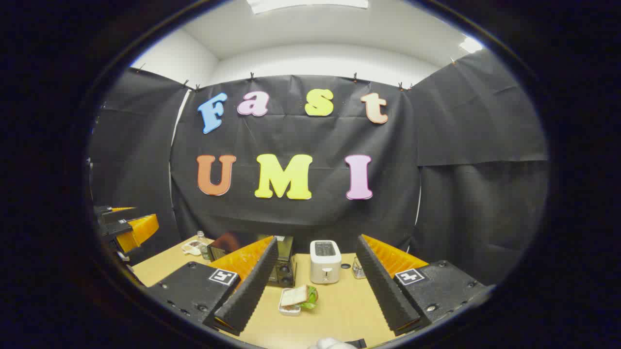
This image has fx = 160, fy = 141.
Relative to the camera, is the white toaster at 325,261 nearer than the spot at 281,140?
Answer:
Yes
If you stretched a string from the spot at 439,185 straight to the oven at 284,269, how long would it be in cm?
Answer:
Around 96 centimeters, point to point.
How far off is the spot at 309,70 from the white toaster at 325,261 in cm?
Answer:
Roughly 142 centimeters in a straight line.
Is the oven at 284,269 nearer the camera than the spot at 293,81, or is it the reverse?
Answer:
The oven at 284,269 is closest.
